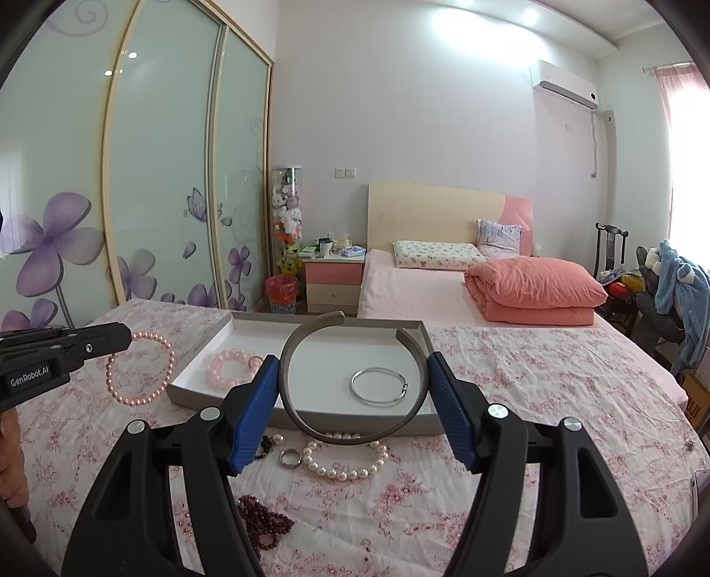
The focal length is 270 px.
[request] What's the depth to pixel (368, 467) in metres? Return JSON.
[reply] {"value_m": 0.212}
[request] What's the depth to pixel (548, 336) in metres? Return JSON.
[reply] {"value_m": 0.425}
[request] What's the depth to pixel (128, 363) in metres? Return JSON.
[reply] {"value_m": 0.316}
[request] What's the depth to pixel (327, 448) in metres? Return JSON.
[reply] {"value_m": 0.235}
[request] What's the depth to pixel (195, 131) in metres? Return JSON.
[reply] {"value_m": 1.166}
